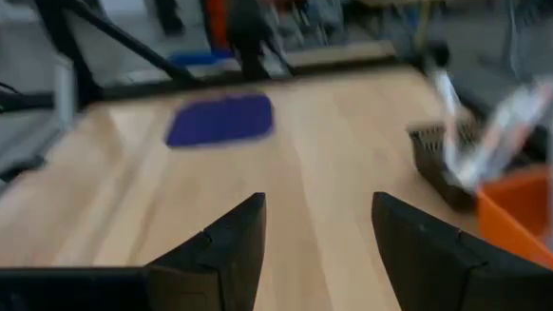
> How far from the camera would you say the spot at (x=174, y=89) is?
687 mm
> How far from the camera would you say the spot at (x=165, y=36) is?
4245 mm
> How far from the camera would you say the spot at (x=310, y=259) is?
301 mm
